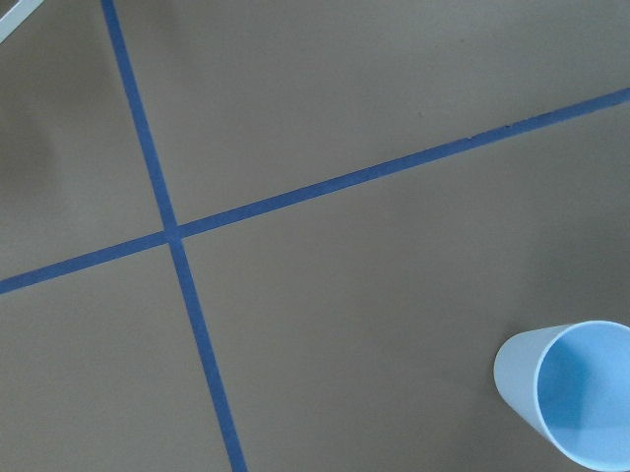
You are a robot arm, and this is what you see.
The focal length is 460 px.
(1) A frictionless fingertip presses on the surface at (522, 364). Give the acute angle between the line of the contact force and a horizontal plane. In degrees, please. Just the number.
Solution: 7
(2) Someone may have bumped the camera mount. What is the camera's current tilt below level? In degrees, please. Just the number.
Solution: 81
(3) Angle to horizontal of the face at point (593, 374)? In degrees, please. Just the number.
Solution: 82
